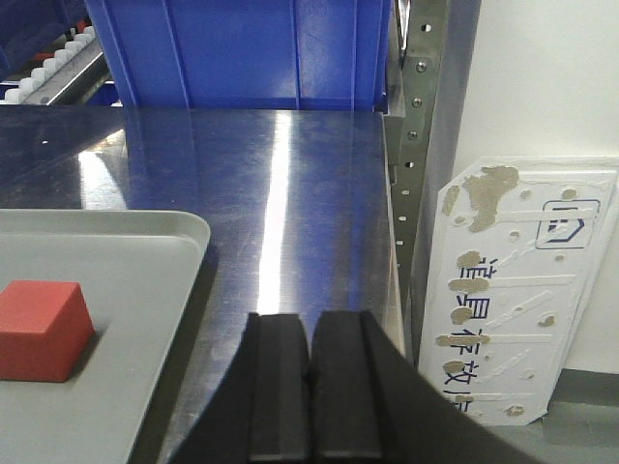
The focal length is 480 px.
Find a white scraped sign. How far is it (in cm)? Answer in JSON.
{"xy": [513, 290], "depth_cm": 92.5}
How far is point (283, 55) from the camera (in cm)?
54.5
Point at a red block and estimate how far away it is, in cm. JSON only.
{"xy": [39, 330], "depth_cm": 22.2}
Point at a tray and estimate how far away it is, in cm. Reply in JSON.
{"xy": [116, 250], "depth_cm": 33.1}
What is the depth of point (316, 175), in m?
0.434
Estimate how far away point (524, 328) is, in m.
0.971
